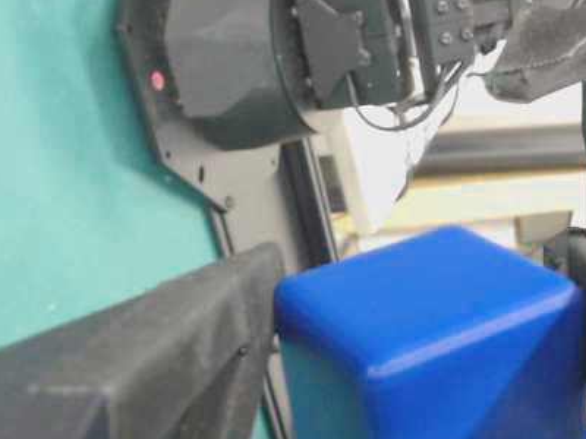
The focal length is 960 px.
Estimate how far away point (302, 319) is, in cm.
14.1
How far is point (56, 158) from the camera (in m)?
0.49
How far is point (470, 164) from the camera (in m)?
2.04
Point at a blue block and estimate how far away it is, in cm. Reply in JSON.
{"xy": [431, 381], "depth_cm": 13.0}
